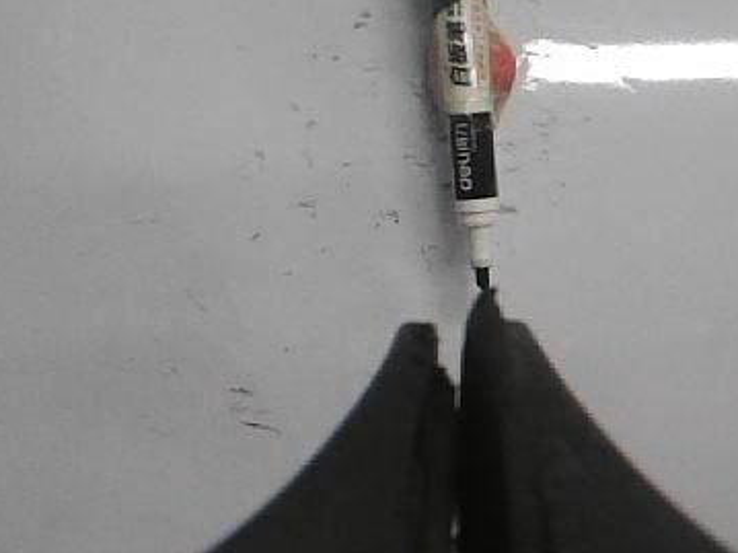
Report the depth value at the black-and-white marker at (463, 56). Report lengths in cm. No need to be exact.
roughly 31 centimeters
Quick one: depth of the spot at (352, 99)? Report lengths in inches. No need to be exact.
roughly 13 inches
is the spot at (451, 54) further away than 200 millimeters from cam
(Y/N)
Y
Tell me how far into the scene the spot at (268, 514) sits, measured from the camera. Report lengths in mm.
roughly 82 millimeters
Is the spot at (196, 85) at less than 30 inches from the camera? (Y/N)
Y
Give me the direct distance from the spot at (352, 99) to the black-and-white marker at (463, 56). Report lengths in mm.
roughly 47 millimeters
